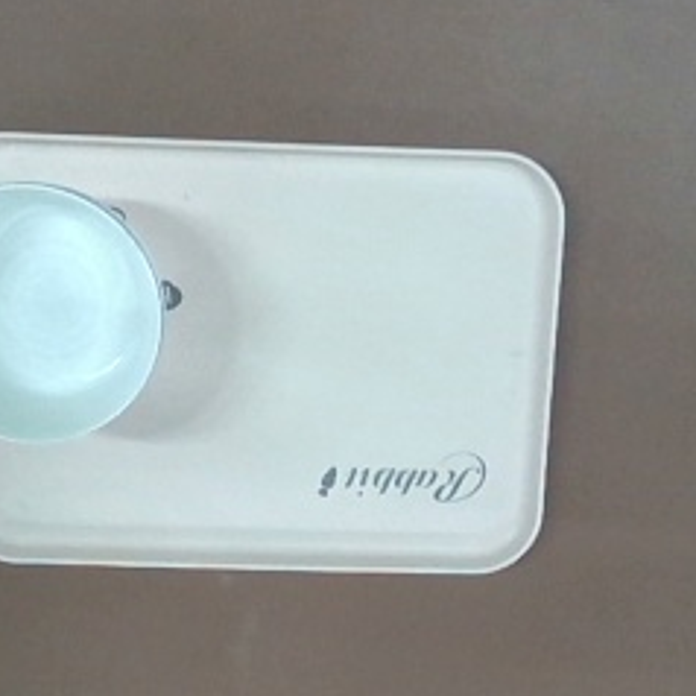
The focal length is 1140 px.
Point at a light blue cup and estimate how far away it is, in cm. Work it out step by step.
Location: (30, 293)
Endpoints: (30, 185), (30, 440)
Apparent size = 440 − 185 = 255 px
Actual size ≈ 11.8 cm
Depth = focal length × actual size / apparent size = 1140 × 11.8 / 255 = 52.8 cm
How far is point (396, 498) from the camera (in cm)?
59.3
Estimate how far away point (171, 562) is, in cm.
59.8
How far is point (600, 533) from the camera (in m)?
0.604
